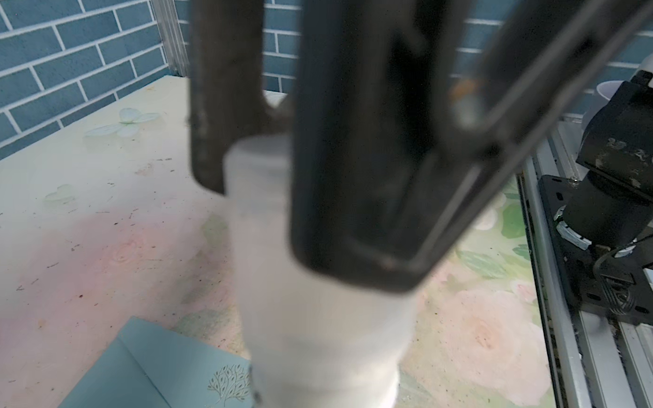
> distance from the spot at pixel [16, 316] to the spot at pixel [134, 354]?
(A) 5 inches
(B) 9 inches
A
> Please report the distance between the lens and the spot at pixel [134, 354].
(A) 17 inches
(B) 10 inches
B
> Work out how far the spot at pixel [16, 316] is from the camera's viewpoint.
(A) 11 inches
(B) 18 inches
A
